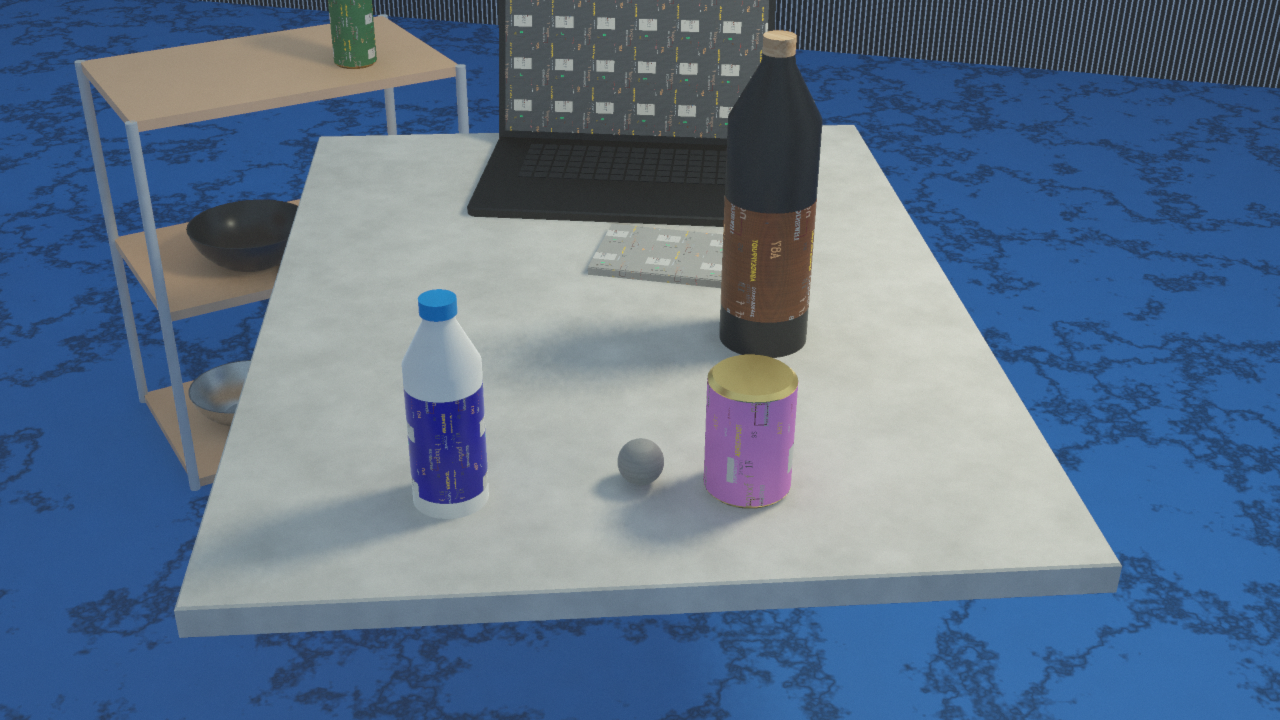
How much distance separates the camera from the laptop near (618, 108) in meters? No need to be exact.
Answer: 1.9
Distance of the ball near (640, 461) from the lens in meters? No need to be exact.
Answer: 1.2
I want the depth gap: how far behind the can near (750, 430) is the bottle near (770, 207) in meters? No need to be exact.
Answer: 0.2
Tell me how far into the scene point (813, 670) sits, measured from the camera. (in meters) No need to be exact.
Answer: 1.9
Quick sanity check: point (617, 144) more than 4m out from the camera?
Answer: nope
